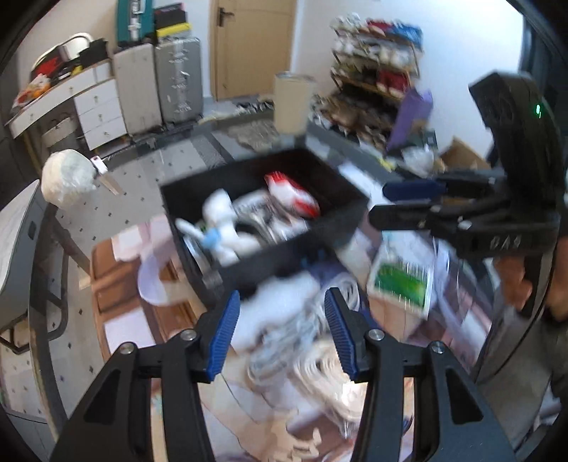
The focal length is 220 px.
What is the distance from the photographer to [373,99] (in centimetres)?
132.3

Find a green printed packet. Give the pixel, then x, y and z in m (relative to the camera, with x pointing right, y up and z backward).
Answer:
(401, 280), at (0.133, -0.050, -0.215)

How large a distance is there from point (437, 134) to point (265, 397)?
5.519 feet

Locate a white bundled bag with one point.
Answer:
(67, 177)

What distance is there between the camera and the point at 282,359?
149mm

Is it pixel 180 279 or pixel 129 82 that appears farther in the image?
pixel 129 82

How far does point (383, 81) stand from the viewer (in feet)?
3.553

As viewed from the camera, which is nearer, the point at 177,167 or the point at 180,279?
the point at 180,279

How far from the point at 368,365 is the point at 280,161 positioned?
0.773ft

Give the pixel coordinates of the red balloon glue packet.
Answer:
[294,195]

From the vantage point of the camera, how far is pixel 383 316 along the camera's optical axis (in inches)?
7.79

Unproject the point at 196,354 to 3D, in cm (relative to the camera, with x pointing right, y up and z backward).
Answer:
(-3.2, -4.3, -6.7)

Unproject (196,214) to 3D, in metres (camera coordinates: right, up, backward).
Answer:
(-0.097, 0.025, -0.231)

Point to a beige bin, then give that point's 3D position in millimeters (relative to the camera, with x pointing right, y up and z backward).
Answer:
[292, 103], at (19, 251, -360)

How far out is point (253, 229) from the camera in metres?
0.229

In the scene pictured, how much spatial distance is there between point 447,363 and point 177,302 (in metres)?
0.214

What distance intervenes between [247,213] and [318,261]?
0.299 ft

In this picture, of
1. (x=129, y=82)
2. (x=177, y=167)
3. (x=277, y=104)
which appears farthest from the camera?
(x=129, y=82)

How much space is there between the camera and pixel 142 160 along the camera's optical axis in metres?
0.354

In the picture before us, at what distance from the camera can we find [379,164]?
1.297 feet

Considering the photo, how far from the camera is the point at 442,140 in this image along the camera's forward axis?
3.615 ft

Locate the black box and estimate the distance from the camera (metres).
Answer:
(269, 263), 0.170 metres
